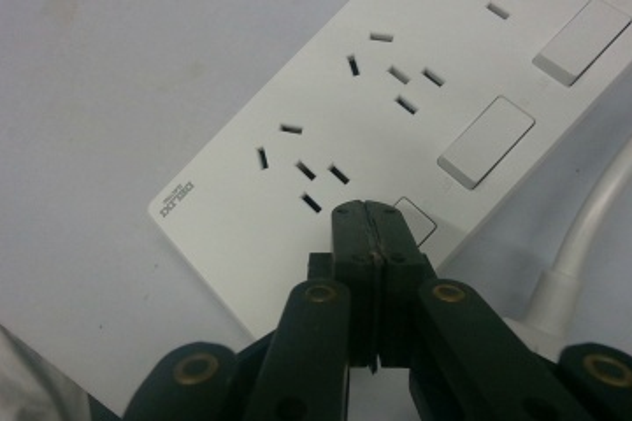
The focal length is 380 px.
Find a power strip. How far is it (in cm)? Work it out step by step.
Position in the image: (427, 99)
Opposite edges: (325, 27), (501, 199)
Span in pixels = √((501 - 325)² + (199 - 27)²) = 246 px
Actual span ≈ 8.5 cm
Depth = focal length · actual span / span in pixels = 380 · 8.5 / 246 = 13.1 cm
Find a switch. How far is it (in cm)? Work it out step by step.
Position in the image: (599, 21)
Opposite edges: (565, 24), (597, 54)
Span in pixels = √((597 - 565)² + (54 - 24)²) = 44 px
Actual span ≈ 1.4 cm
Depth = focal length · actual span / span in pixels = 380 · 1.4 / 44 = 12.1 cm
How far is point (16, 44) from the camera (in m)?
0.192
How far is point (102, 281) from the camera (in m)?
0.157
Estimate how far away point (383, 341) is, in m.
0.077
